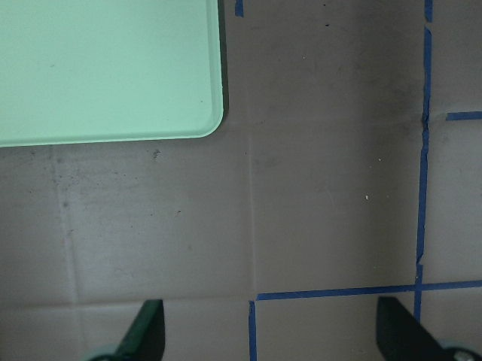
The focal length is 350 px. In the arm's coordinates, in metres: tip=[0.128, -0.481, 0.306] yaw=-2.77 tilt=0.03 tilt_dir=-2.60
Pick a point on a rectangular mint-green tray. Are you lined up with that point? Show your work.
Rectangular mint-green tray: pixel (96, 71)
Where the gripper would land: (246, 202)
Error right in the image ≈ -0.181 m
Error up in the image ≈ 0.171 m
Image right, in the arm's axes = (cos(yaw), sin(yaw)) = (cos(-2.77), sin(-2.77)) = (-0.932, -0.363)
Image up, in the arm's axes = (-sin(yaw), cos(yaw)) = (0.363, -0.932)
Move = error right * image right + error up * image up = -0.181 * (-0.932, -0.363) + 0.171 * (0.363, -0.932) = (0.231, -0.094) m
Target = tip + move = (0.128, -0.481) + (0.231, -0.094) = (0.359, -0.575) m
Length of the move = sqrt(0.231^2 + (-0.094)^2) = 0.249 m
Lined up (within 0.02 m)? 0.249 >= 0.02, so no
